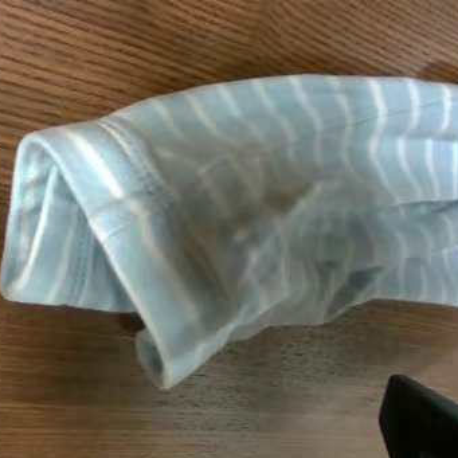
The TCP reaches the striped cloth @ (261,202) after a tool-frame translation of 3.0cm to the right, 2.0cm up and 6.8cm forward.
